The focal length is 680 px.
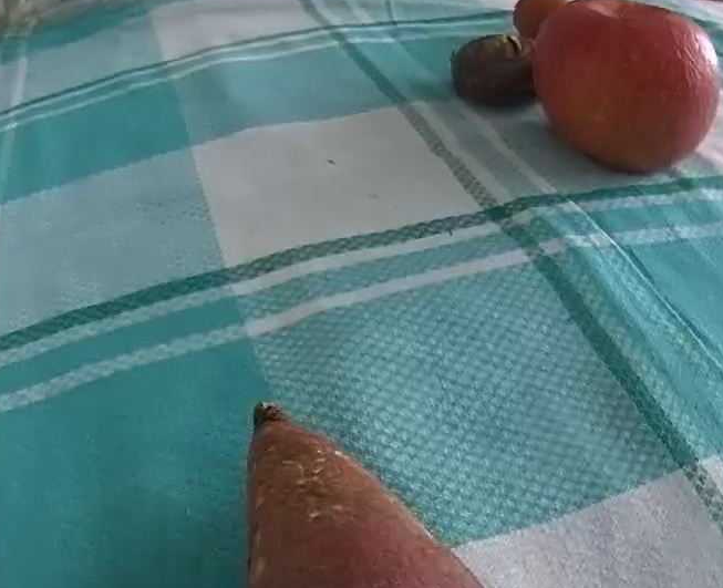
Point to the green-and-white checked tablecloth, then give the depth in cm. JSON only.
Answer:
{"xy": [713, 363], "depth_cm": 16.0}

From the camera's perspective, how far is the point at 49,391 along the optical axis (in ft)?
0.52

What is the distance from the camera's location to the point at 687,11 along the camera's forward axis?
39.0cm

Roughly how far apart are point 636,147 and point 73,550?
20.1cm

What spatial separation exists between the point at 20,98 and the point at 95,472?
0.798ft

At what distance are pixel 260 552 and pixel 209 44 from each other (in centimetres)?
28.5

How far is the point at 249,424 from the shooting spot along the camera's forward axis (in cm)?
14.8

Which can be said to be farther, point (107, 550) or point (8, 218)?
point (8, 218)

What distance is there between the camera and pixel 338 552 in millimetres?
92

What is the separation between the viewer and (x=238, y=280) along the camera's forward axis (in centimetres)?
18.5

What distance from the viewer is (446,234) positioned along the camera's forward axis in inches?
7.75

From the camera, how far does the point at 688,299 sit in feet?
0.58

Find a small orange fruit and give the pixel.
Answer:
[538, 11]

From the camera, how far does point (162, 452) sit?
0.470ft

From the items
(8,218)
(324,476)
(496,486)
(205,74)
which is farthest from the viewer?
(205,74)

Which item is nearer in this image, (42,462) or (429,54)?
(42,462)

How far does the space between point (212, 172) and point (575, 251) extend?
0.393 feet

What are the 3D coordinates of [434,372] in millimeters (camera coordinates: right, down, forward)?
(17, 18, 157)

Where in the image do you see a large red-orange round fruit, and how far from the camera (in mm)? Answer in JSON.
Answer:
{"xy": [627, 81], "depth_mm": 199}

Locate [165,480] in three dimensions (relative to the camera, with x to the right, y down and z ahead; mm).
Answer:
(-42, 38, 138)
